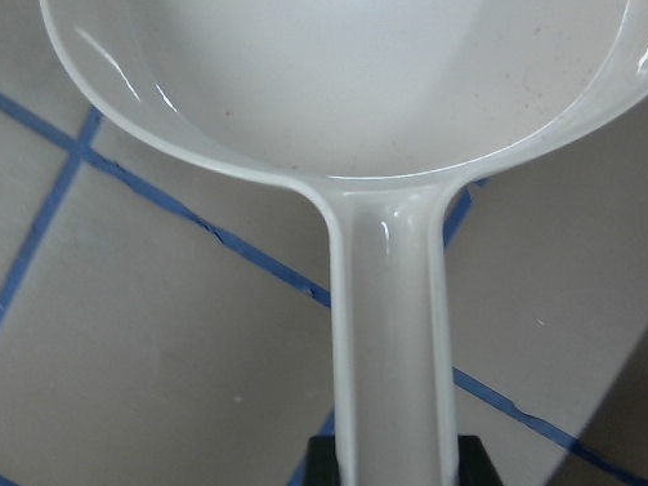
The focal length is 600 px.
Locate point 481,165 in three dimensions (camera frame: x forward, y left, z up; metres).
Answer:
(0.161, -0.043, 0.021)

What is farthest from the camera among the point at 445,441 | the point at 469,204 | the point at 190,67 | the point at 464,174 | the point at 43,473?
the point at 43,473

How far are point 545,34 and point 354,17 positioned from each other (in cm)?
7.0

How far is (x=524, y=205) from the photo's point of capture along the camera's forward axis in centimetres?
39.0

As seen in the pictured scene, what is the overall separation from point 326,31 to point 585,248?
0.825ft

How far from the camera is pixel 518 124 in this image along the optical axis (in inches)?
8.21

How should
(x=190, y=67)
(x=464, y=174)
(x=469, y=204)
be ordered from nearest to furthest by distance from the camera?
(x=464, y=174) < (x=190, y=67) < (x=469, y=204)

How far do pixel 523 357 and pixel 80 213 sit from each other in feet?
1.03

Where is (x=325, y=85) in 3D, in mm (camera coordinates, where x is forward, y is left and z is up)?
(226, -1, 59)

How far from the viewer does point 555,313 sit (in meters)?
0.40

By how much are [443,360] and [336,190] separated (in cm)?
5.2

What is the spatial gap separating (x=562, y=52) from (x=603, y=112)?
49mm

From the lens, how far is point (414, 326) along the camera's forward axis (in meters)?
0.15

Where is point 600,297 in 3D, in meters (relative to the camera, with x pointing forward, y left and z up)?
(0.395, -0.186, -0.036)

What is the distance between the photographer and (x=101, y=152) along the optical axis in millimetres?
398

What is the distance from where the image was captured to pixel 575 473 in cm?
41.1

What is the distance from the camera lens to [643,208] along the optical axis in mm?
387

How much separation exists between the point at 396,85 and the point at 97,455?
0.34m

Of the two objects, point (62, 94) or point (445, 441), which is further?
point (62, 94)

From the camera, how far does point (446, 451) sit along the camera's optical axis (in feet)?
0.45

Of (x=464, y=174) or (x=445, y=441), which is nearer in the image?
(x=445, y=441)

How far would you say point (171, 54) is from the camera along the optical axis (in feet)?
0.75

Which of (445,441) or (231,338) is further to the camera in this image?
(231,338)
